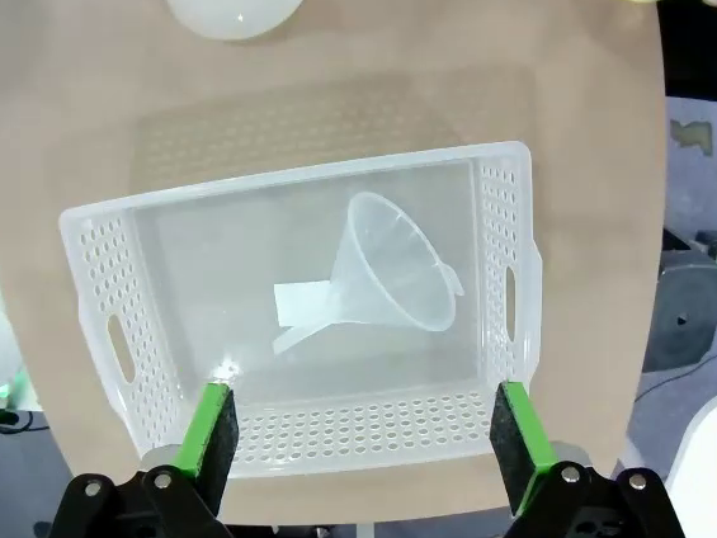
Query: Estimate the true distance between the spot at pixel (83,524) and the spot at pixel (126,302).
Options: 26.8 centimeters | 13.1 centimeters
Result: 26.8 centimeters
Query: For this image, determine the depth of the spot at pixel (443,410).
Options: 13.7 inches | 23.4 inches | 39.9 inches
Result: 13.7 inches
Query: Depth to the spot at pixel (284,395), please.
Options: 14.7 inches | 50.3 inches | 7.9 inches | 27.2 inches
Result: 14.7 inches
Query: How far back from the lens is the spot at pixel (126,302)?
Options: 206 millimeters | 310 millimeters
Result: 310 millimeters
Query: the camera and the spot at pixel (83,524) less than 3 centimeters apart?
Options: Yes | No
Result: No
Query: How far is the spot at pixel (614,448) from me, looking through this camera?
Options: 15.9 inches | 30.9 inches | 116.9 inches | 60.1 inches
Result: 15.9 inches
